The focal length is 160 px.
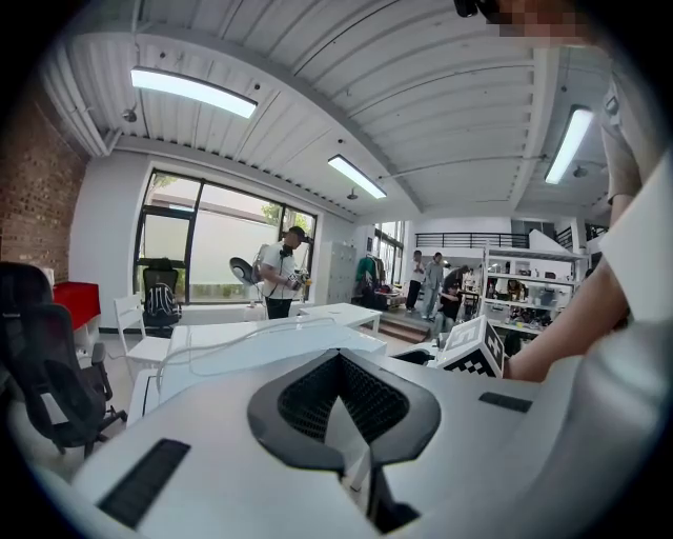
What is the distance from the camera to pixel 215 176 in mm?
2089

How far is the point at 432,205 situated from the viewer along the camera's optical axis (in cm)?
315.6

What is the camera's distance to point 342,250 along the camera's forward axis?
12.527ft

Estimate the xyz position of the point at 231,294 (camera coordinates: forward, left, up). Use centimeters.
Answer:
(285.9, 210.7, -44.7)

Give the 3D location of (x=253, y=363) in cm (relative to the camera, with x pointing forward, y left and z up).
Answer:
(25.1, 15.2, -17.0)

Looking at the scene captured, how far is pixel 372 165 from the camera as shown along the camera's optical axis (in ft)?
7.235

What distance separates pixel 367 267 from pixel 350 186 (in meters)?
2.470

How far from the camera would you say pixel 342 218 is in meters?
4.283

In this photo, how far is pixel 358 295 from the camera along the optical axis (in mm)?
4767

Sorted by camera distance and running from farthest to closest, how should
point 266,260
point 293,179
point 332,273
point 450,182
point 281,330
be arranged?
point 332,273 → point 293,179 → point 450,182 → point 266,260 → point 281,330

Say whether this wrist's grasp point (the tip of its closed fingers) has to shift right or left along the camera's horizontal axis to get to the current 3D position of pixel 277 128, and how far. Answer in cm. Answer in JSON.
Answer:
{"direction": "left", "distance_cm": 75.8}

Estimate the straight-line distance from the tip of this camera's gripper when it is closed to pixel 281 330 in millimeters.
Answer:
372

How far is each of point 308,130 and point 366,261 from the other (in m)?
3.716

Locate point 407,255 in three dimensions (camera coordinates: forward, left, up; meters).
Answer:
(5.158, -2.443, 0.579)

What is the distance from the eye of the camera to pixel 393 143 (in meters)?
1.657

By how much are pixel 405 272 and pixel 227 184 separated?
5.481 meters

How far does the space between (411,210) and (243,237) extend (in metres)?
3.814

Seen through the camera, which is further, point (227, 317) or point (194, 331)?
point (227, 317)

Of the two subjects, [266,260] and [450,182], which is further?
[450,182]

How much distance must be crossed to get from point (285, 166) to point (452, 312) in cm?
420.9

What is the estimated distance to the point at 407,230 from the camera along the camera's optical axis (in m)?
5.122

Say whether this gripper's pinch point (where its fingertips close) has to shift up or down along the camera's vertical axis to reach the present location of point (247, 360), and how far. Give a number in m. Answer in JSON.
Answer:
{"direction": "down", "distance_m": 0.114}

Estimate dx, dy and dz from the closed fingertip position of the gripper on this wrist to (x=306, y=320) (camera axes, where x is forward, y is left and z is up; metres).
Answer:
(0.419, 0.110, -0.114)

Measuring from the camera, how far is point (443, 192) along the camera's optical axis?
2540mm

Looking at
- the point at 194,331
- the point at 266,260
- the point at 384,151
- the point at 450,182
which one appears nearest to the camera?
the point at 194,331

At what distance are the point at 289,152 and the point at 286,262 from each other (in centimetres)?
178.3

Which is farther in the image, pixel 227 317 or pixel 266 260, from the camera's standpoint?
pixel 227 317
